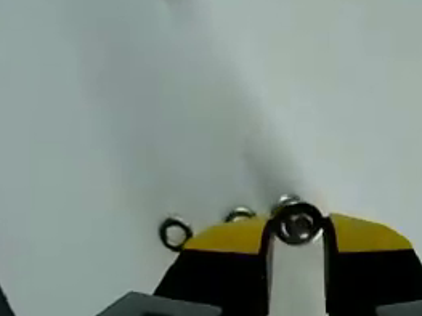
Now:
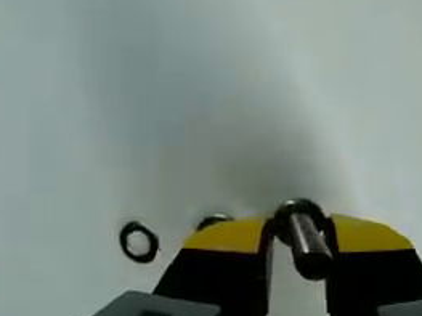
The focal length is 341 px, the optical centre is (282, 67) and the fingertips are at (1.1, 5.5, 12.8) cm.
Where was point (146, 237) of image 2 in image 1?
[182, 230]
